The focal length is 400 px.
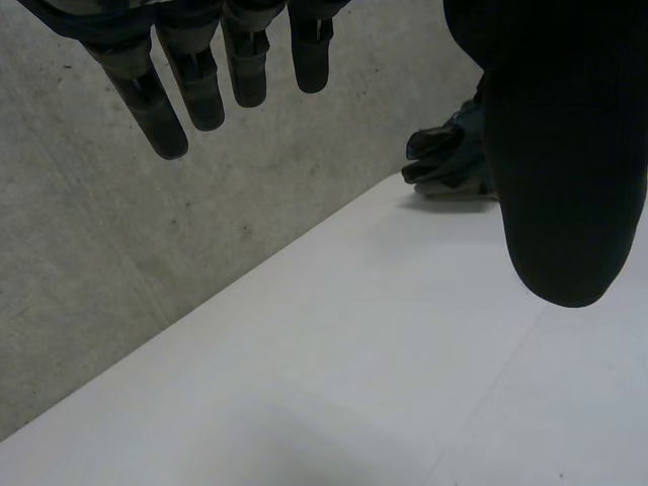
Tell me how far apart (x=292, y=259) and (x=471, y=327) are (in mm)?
419

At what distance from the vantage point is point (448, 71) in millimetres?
1138

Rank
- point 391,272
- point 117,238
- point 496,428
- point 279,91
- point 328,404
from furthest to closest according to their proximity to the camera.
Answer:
point 279,91 → point 117,238 → point 391,272 → point 328,404 → point 496,428

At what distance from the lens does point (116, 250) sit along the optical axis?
2.078 ft

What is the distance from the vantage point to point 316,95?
0.859 meters

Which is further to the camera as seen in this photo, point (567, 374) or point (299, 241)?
point (299, 241)

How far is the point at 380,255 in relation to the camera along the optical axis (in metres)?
0.590

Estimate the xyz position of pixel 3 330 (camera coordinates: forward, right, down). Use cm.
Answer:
(54.9, -44.8, 11.7)

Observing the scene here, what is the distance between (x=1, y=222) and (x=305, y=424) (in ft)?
1.672

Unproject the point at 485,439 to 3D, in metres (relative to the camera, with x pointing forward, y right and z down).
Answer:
(0.265, 0.108, 0.130)

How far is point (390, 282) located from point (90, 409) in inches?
17.01

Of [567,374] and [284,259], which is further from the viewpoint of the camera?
[284,259]

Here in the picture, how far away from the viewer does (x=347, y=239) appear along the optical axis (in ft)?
2.317

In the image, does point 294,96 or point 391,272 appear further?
point 294,96

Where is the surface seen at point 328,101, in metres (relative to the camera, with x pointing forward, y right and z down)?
(0.882, 0.008, -0.322)

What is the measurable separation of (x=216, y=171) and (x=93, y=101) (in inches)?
8.51

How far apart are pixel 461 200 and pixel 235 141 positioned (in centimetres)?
42.4

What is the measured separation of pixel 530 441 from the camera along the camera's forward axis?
9.93 inches

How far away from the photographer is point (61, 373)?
59.3 centimetres

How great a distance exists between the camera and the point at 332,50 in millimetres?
881

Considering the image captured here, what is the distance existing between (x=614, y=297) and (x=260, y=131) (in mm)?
642

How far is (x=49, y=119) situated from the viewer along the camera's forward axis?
571 millimetres

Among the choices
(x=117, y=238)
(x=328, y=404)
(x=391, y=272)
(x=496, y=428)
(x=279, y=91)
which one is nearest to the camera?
(x=496, y=428)
